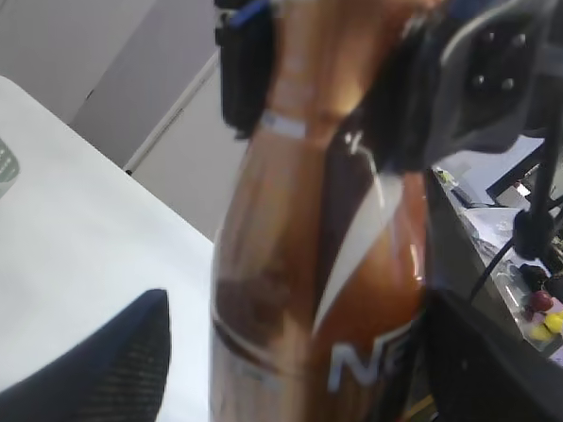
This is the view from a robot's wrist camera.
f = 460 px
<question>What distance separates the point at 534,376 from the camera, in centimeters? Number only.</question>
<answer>7.9</answer>
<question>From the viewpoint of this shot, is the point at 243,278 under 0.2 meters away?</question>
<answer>Yes</answer>
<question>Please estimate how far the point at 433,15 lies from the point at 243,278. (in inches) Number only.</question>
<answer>2.5</answer>
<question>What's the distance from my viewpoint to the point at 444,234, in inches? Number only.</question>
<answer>96.5</answer>
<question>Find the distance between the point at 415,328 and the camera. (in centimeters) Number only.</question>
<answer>10.3</answer>
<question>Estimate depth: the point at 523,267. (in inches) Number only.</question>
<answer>91.0</answer>
